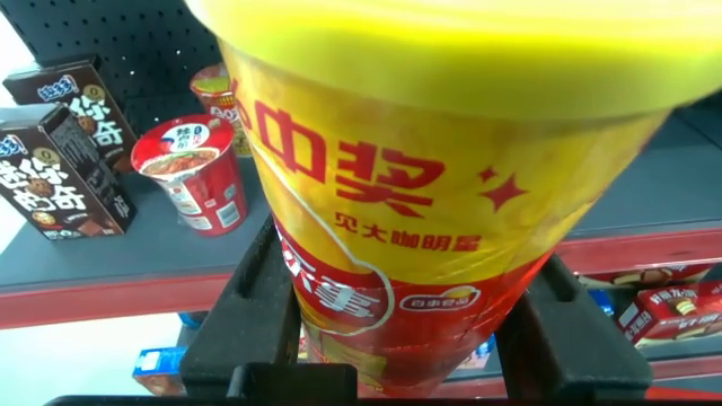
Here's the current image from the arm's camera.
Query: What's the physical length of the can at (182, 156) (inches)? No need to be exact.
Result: Maybe 5 inches.
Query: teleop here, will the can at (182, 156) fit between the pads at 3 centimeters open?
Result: No
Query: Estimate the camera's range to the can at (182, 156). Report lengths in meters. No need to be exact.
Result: Approximately 0.35 meters.
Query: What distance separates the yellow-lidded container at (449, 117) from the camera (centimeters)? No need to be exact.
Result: Its depth is about 4 centimeters.
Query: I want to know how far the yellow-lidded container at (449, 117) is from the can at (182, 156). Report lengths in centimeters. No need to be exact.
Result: Roughly 35 centimeters.
